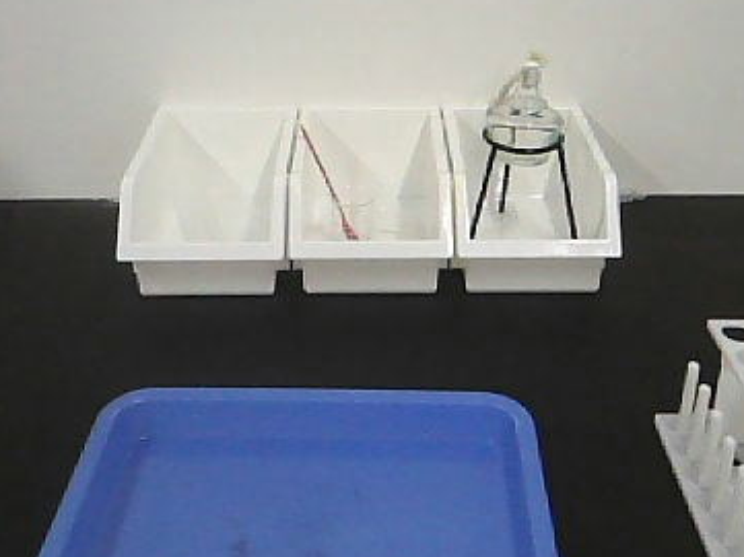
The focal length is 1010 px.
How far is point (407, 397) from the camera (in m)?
0.791
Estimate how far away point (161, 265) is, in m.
0.950
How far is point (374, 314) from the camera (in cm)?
96.1
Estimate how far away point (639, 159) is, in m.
1.148
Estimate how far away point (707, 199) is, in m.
1.179
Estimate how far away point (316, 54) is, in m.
1.100
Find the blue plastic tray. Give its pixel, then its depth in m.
(182, 512), 0.729 m
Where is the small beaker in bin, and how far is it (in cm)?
(347, 215), 106.1 cm
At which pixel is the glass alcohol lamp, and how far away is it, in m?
(522, 126), 1.041 m
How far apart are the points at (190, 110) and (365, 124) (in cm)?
19.3
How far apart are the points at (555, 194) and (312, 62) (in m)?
0.310
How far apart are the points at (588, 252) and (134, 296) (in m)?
0.431
